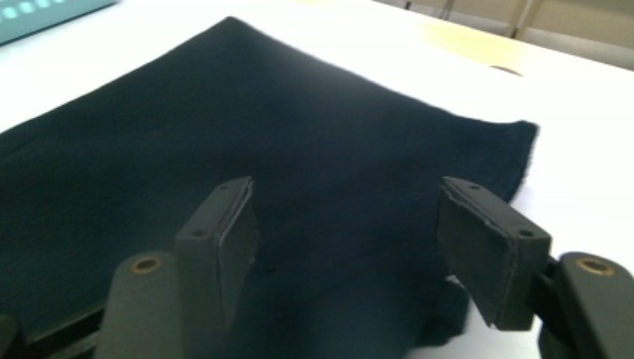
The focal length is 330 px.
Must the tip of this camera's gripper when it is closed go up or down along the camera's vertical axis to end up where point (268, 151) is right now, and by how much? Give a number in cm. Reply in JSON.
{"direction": "up", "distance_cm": 2.5}

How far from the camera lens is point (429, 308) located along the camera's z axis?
5.08 inches

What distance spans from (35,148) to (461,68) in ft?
1.025

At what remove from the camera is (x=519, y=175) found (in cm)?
18.3

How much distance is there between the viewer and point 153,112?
0.706 ft

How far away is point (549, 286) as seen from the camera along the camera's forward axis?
0.063 meters

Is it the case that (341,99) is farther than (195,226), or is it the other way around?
(341,99)

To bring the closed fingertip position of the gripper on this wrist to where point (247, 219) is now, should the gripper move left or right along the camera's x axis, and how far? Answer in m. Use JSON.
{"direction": "left", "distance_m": 0.028}

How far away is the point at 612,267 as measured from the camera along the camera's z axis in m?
0.061

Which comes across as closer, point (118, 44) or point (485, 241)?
point (485, 241)

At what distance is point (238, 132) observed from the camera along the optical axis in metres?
0.204

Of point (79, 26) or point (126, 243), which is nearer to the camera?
point (126, 243)

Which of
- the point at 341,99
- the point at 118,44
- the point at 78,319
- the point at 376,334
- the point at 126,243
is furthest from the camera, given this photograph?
the point at 118,44

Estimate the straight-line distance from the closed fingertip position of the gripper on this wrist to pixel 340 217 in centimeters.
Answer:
5.6

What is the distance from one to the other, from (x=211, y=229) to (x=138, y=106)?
0.184 metres

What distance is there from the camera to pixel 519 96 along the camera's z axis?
24.7 cm

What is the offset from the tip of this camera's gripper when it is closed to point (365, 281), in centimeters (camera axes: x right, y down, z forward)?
(1.2, 3.4, 2.1)

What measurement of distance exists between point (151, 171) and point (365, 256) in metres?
0.130

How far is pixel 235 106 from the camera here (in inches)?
8.60

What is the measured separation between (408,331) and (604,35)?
1454 mm

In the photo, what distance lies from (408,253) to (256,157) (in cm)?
10.0

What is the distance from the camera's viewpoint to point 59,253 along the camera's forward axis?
154 millimetres

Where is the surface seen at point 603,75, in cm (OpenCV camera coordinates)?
(26.4, -9.6, 29.5)

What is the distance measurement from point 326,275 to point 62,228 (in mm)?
138

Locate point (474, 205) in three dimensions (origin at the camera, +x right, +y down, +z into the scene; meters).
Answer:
(0.040, 0.007, 0.082)

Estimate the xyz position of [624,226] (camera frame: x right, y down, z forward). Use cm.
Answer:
(16.5, 2.5, 17.3)

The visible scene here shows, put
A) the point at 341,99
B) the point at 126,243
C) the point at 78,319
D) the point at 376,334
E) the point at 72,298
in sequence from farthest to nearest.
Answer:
the point at 341,99
the point at 126,243
the point at 72,298
the point at 376,334
the point at 78,319
